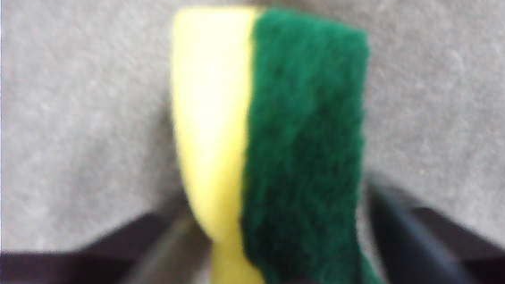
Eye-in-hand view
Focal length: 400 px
Q1. how much to nudge the hand left or right for the cloth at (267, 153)
A1. Left by 6 millimetres

